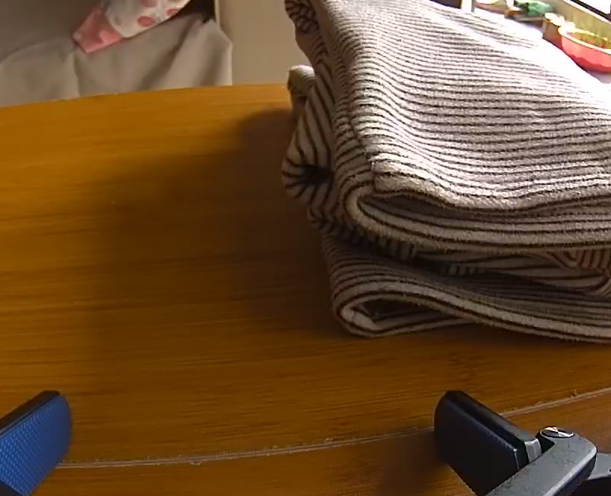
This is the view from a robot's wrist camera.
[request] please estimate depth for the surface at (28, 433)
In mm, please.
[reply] ~107 millimeters
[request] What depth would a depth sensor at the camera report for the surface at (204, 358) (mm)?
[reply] ~175 millimeters
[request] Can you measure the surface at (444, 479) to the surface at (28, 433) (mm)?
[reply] ~108 millimeters
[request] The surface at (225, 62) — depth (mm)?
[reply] ~754 millimeters
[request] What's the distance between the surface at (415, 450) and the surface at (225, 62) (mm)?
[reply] ~693 millimeters
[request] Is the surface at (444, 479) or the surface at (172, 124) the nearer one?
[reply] the surface at (444, 479)
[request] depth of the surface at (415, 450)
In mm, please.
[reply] ~152 millimeters
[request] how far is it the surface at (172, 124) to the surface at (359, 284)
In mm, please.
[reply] ~183 millimeters
